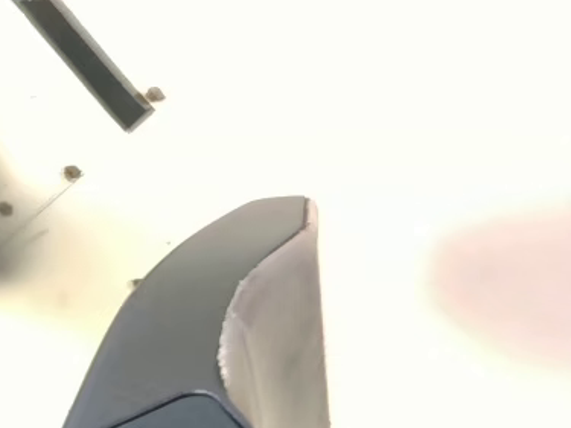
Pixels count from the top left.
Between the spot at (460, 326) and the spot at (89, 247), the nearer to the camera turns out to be the spot at (460, 326).
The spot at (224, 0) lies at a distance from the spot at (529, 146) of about 13.3 cm.
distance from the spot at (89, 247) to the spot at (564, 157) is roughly 23.1 cm
